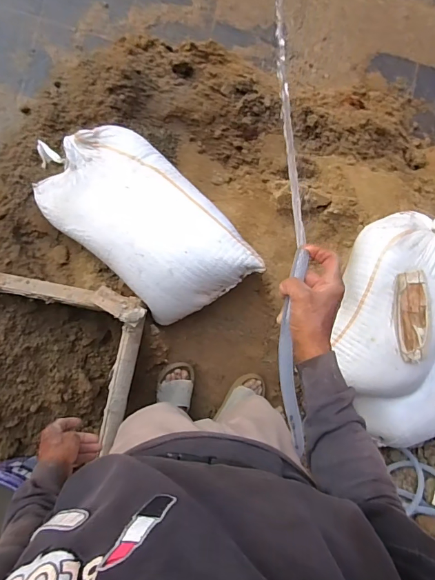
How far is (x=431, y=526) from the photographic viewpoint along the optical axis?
1.220 metres

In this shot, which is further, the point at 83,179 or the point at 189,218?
the point at 83,179

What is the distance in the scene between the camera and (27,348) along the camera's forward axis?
1.132 meters

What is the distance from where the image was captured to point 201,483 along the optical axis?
1.049 feet

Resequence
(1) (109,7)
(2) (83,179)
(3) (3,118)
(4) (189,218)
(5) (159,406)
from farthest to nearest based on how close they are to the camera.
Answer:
(1) (109,7) > (3) (3,118) > (2) (83,179) > (4) (189,218) > (5) (159,406)

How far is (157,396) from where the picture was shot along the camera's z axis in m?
1.222

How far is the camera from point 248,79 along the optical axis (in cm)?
127.0

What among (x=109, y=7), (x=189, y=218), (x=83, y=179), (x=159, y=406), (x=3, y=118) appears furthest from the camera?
(x=109, y=7)

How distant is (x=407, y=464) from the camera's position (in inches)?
50.82

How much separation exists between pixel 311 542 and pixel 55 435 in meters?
0.498

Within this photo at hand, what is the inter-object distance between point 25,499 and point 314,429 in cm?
38.3

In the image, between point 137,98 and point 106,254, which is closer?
point 106,254

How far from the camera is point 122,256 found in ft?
3.401

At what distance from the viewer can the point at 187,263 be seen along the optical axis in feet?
3.267

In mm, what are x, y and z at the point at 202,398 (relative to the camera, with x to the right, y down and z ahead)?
(-50, 368, 1301)

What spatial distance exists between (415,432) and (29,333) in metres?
1.176

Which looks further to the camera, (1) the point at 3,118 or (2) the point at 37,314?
(1) the point at 3,118

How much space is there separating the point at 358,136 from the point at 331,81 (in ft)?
1.526

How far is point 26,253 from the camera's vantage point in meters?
1.248

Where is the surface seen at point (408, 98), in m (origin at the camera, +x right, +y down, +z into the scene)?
(0.771, -0.761, 1.625)

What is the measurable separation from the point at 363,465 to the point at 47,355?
3.281ft

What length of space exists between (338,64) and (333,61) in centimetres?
3.0

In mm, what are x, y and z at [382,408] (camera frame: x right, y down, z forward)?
(501, 360, 1133)
